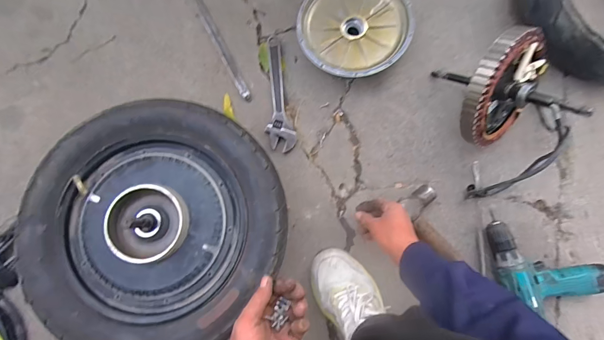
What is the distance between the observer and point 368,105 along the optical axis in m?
0.671

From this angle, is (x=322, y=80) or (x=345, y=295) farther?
(x=322, y=80)

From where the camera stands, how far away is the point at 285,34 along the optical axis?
681 millimetres

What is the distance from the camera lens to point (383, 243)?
0.523m

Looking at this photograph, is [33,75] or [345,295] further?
[33,75]

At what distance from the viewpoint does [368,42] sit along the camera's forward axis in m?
0.657

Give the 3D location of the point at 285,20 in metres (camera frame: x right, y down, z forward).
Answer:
(-0.037, -0.324, 0.698)

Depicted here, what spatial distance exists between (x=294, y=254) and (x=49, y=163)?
0.421 metres

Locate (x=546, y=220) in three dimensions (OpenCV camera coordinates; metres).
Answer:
(0.469, 0.096, 0.656)

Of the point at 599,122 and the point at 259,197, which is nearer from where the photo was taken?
the point at 259,197

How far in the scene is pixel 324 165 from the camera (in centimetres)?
66.2

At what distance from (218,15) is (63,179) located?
443 mm

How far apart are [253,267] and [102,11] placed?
62.9 cm

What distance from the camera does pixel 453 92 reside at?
682 mm

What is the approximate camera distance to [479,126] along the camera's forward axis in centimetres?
56.0

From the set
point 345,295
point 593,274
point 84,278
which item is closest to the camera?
point 84,278

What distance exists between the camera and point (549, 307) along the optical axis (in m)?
0.629

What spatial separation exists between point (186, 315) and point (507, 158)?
0.635 meters

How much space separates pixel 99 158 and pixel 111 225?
0.110 meters

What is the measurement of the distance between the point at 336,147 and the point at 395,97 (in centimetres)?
15.9

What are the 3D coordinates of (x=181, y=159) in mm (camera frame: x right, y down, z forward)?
(-183, -16, 487)

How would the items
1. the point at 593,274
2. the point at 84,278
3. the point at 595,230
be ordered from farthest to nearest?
the point at 595,230 > the point at 593,274 > the point at 84,278

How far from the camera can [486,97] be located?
52.7 centimetres
